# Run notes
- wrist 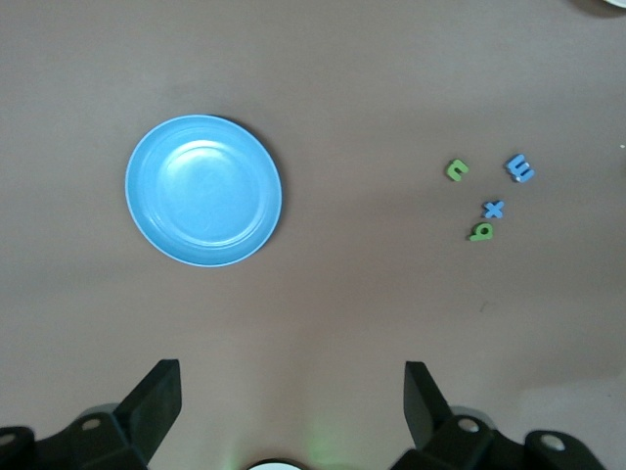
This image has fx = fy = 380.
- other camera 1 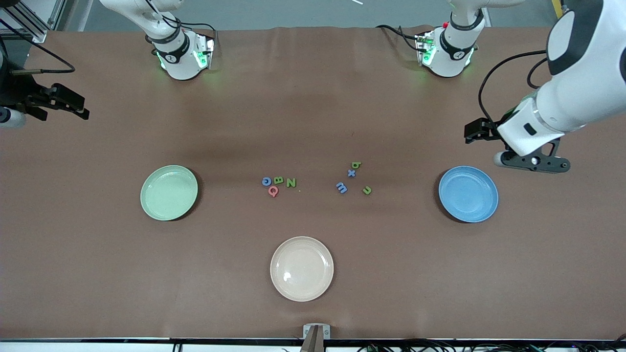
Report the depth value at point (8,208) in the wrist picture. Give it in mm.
around 510mm
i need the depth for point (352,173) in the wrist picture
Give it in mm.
around 511mm
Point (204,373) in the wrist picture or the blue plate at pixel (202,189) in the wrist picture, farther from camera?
point (204,373) in the wrist picture
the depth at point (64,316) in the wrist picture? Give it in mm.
around 566mm
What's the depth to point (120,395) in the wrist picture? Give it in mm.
around 617mm
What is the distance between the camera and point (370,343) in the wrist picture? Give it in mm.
around 601mm
